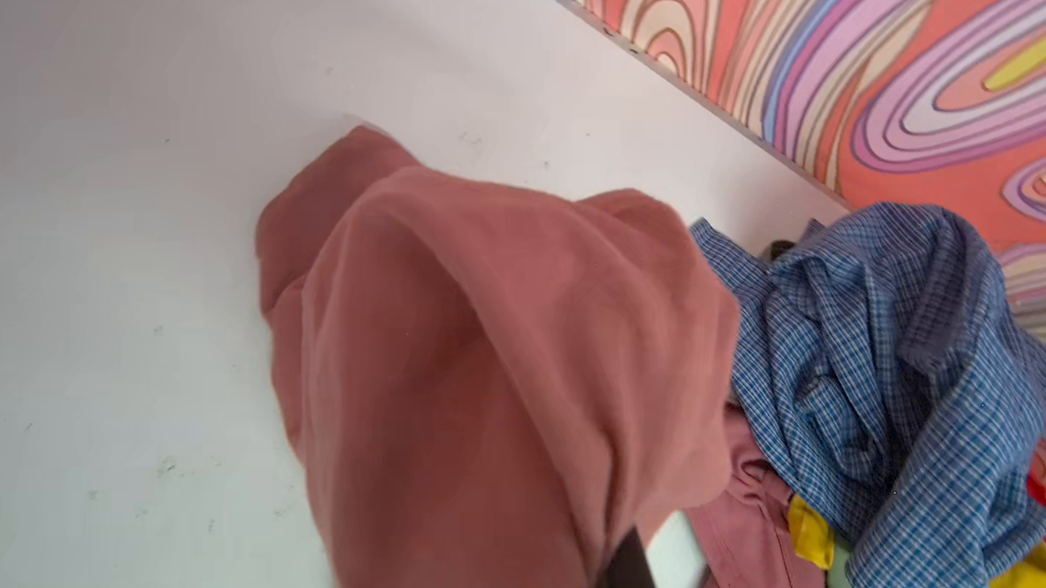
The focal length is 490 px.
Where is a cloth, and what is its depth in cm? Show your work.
Pixel: (894, 404)
Edges: (773, 468), (1012, 318)
Size in pixels = sqrt((1012 - 773)^2 + (468 - 318)^2) = 282 px
Real size ≈ 21.7 cm
Depth = focal length * real size / size in pixels = 490 * 21.7 / 282 = 37.7 cm
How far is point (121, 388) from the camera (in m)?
0.23
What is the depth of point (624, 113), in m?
0.46
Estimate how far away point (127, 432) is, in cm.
22.4
